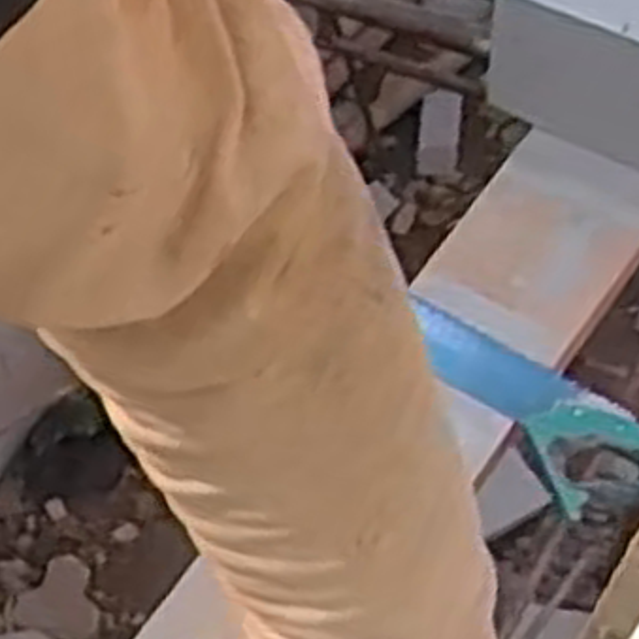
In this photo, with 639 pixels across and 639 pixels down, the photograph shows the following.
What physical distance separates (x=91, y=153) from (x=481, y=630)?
0.731ft

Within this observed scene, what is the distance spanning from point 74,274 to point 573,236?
1262mm

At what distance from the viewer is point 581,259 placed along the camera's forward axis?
1485mm

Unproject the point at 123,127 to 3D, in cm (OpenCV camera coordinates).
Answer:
(-3.4, -3.3, 24.2)

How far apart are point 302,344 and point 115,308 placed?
2.23 inches

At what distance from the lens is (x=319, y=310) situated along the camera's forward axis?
32.1cm

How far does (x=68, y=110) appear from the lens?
0.757 ft

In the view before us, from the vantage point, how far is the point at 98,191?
0.25 meters

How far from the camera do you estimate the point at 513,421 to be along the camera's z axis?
4.669 feet

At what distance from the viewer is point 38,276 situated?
0.876ft

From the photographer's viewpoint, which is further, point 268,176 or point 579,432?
point 579,432

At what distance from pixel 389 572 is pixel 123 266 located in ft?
0.44

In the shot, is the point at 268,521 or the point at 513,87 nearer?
the point at 268,521

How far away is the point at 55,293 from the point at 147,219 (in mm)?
24

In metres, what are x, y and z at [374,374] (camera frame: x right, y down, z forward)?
(0.013, 0.013, 0.342)

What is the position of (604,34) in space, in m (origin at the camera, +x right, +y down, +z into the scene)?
(0.278, -0.279, 1.414)

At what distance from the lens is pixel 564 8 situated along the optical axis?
1.41 m

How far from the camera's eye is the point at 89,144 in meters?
0.24

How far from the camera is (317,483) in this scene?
0.35 metres

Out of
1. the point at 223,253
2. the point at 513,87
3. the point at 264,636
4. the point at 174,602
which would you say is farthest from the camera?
the point at 513,87

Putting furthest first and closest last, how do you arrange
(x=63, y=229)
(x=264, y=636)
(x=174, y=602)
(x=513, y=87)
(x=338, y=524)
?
(x=513, y=87)
(x=174, y=602)
(x=264, y=636)
(x=338, y=524)
(x=63, y=229)

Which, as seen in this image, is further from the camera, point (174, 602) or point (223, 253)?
point (174, 602)
